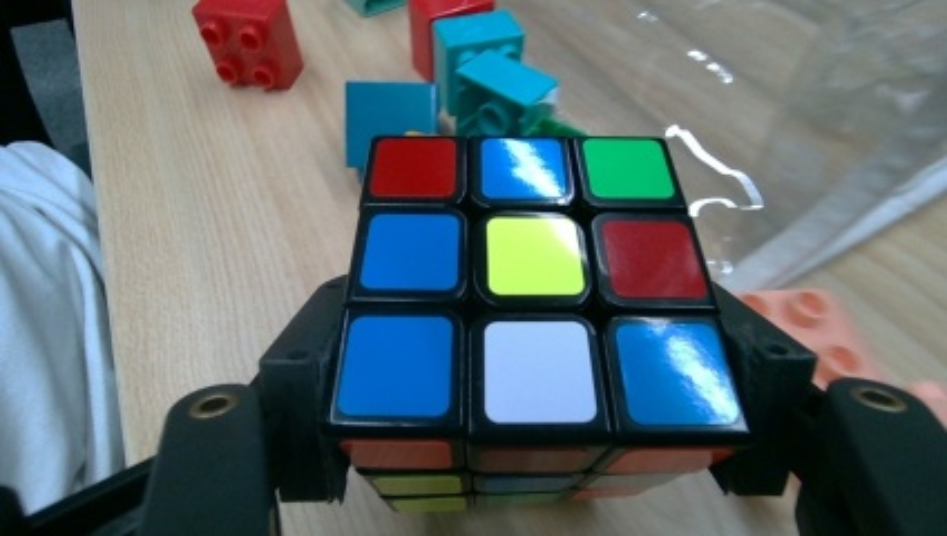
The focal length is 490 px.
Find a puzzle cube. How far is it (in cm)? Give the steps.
Location: (537, 282)
Opposite edges: (345, 323), (718, 323)
Apparent size = 718 - 345 = 373 px
Actual size ~ 5.1 cm
Distance from the camera = focal length * actual size / apparent size = 490 * 5.1 / 373 = 6.7 cm
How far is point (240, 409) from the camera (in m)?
0.06
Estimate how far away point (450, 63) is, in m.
0.18
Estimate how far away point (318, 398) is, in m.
0.07
